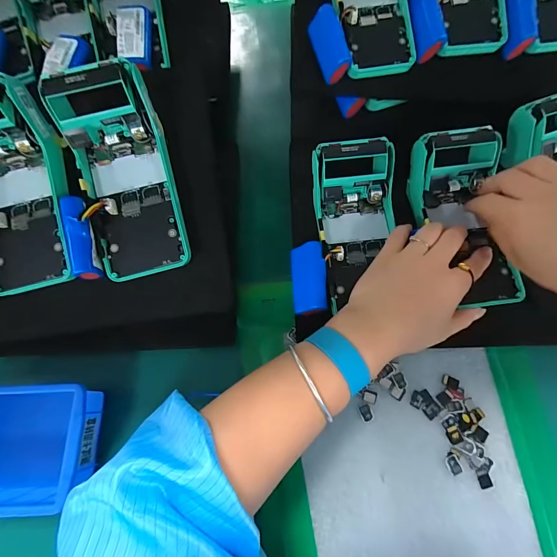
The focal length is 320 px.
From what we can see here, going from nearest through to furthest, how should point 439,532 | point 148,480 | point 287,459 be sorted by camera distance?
point 148,480 < point 287,459 < point 439,532

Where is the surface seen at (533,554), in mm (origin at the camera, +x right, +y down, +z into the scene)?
(212, 229, 262)

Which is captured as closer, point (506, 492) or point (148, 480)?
point (148, 480)

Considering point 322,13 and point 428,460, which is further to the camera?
point 322,13

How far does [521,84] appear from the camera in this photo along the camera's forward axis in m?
0.372

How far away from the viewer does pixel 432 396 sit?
0.304 meters

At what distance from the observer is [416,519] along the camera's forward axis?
272mm

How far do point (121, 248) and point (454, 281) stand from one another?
29.2cm

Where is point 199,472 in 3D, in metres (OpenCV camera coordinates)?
(-0.042, 0.104, 0.170)

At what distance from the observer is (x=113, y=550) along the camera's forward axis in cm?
16.1

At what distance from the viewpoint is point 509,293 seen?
0.976 ft

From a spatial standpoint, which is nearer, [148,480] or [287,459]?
[148,480]

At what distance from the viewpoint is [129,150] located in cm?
29.4

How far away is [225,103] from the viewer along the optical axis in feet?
1.392

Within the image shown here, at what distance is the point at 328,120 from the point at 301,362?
1.001ft

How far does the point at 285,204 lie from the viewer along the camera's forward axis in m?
0.360

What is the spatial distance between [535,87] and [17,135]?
54.6 cm

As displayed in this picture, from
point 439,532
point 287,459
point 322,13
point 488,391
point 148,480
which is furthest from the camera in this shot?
point 322,13

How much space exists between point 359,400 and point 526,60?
420mm

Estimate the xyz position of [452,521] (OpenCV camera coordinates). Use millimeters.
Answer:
(148, 206, 269)

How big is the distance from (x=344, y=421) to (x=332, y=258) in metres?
0.157

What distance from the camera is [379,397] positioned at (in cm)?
30.6

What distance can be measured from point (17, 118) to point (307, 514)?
0.416 metres
